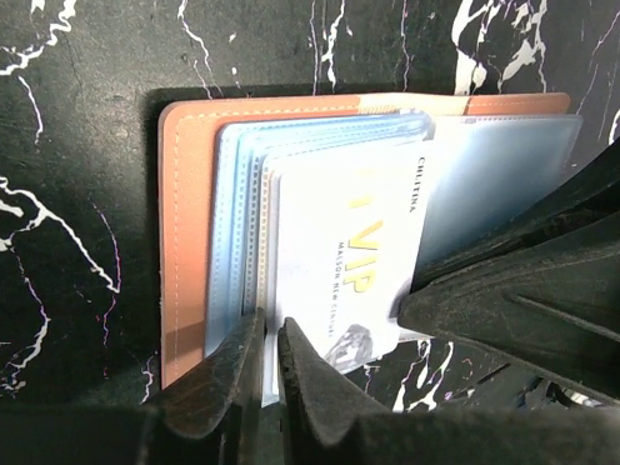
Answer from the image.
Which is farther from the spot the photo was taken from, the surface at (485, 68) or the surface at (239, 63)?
surface at (485, 68)

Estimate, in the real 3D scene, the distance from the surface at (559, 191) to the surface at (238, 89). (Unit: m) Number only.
0.116

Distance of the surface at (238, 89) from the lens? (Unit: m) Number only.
0.125

